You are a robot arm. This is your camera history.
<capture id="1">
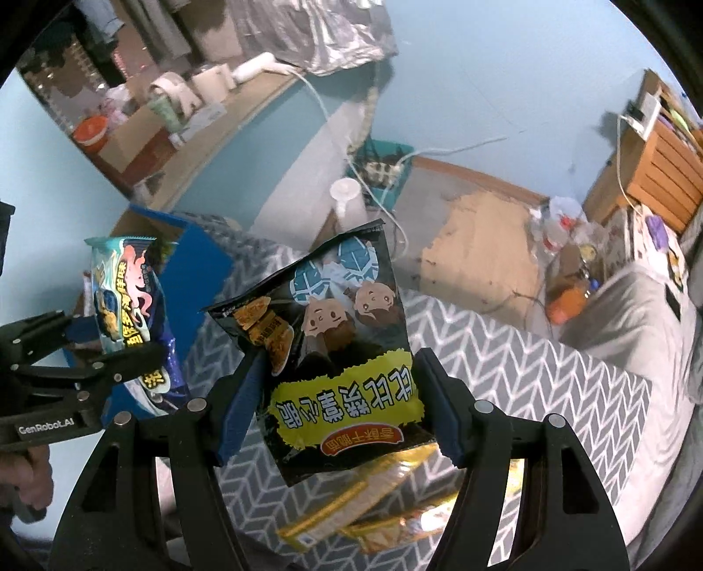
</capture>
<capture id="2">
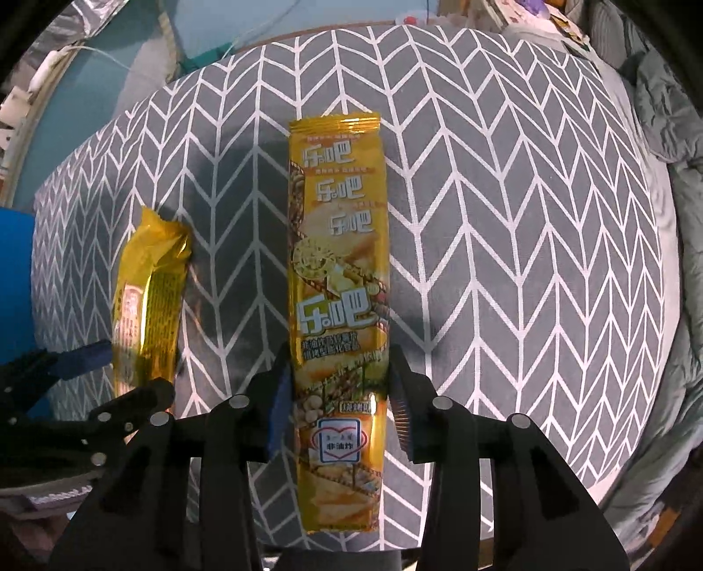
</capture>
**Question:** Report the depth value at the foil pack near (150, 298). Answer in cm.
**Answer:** roughly 12.3 cm

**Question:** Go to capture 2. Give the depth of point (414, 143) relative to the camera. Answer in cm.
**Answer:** roughly 13.6 cm

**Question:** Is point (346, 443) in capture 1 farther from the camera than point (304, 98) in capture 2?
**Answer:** nope

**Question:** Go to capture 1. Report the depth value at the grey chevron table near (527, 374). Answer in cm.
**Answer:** roughly 25.1 cm

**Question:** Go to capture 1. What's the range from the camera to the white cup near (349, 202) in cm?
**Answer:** roughly 99.4 cm

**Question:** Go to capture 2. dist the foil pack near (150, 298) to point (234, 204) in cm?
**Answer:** roughly 7.4 cm

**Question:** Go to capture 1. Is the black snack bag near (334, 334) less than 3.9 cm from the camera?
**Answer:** nope

